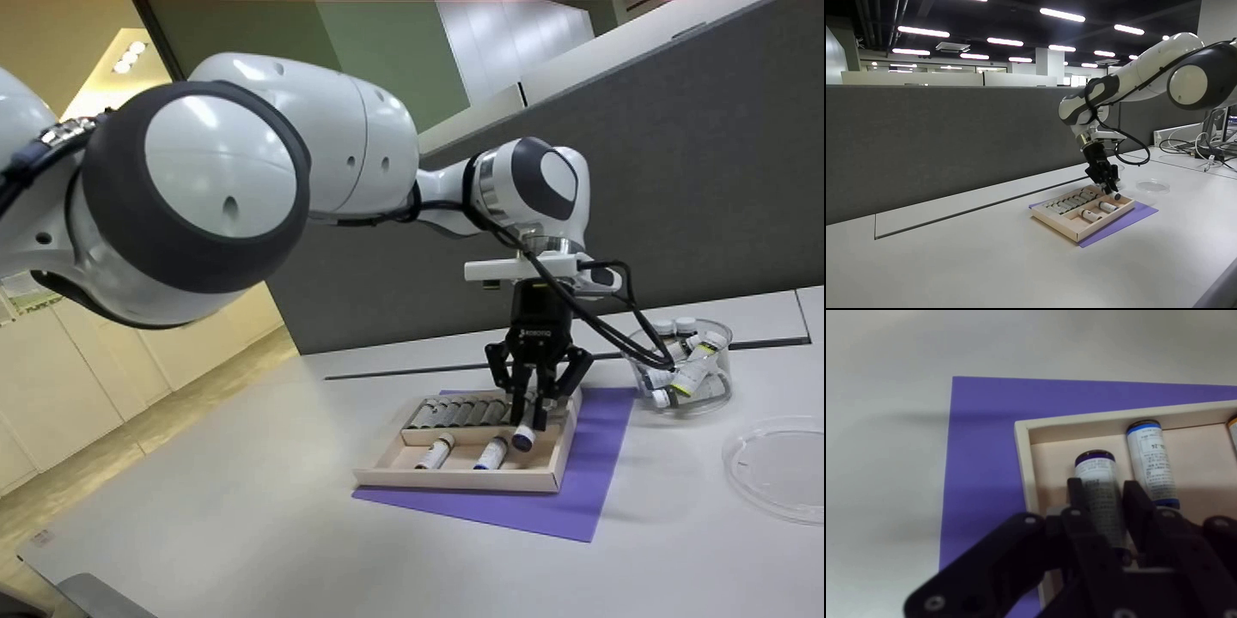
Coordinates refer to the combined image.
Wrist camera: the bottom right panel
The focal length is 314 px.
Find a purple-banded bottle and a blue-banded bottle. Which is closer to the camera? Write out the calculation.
Purple-banded bottle: pixel (1100, 498), depth ≈ 17.1 cm
Blue-banded bottle: pixel (1151, 460), depth ≈ 20.3 cm
Depths: 17.1 < 20.3
Closer: purple-banded bottle
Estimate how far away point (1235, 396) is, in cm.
26.7
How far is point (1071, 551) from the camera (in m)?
0.103
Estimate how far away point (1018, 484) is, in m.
0.212
